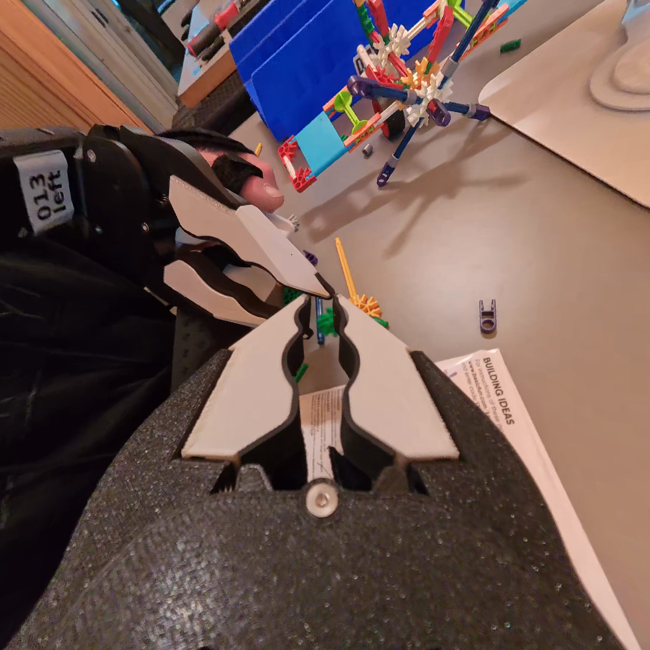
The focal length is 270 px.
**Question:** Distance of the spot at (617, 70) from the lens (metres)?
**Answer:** The depth is 0.206 metres.

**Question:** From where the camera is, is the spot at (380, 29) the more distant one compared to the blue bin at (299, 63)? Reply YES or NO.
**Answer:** NO

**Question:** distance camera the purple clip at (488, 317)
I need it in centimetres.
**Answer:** Around 19.0 centimetres.

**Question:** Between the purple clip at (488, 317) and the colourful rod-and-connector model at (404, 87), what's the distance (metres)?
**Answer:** They're about 0.198 metres apart.

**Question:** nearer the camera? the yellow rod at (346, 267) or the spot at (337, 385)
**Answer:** The spot at (337, 385) is in front.

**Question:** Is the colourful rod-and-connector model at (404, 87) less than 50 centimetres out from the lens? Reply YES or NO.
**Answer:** YES

